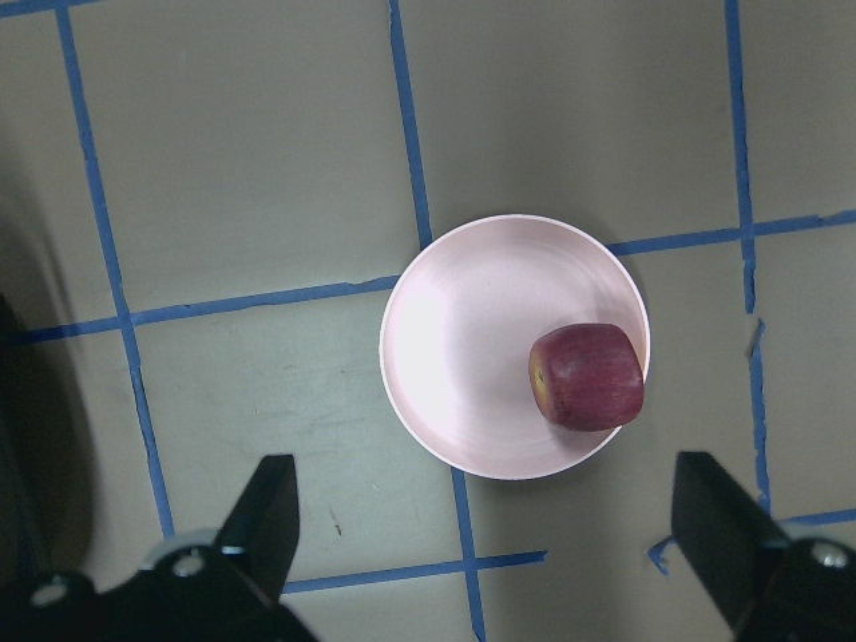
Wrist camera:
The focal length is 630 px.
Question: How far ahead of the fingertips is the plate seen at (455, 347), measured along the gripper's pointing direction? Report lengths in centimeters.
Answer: 31.6 centimeters

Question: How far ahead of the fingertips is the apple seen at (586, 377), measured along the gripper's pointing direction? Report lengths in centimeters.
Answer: 24.6 centimeters

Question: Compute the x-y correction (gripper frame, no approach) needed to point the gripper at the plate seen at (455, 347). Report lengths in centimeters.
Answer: left 0.6 centimeters / down 4.9 centimeters

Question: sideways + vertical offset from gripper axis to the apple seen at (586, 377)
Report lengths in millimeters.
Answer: right 79 millimeters / down 51 millimeters

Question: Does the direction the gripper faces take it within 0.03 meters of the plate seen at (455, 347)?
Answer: no

